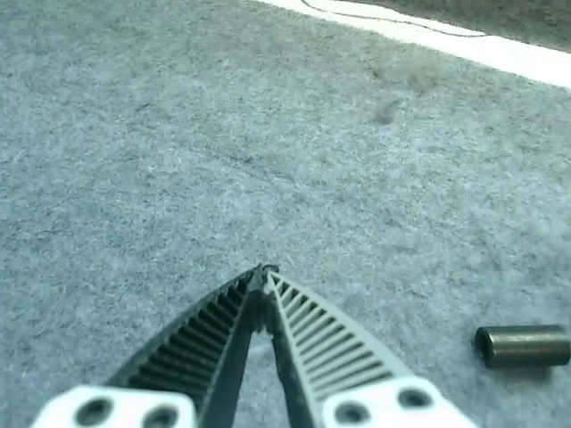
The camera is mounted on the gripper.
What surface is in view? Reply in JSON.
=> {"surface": "grey felt-like fabric"}
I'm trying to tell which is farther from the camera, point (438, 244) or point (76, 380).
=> Point (438, 244).
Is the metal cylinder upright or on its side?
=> The metal cylinder is lying on its side.
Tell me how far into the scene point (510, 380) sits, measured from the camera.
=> 181 millimeters.
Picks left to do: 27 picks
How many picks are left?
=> There are 27 picks left to do.
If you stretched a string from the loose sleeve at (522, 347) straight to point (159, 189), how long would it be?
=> 203 millimeters.
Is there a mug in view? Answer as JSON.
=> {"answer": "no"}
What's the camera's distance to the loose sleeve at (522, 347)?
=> 175 millimeters.
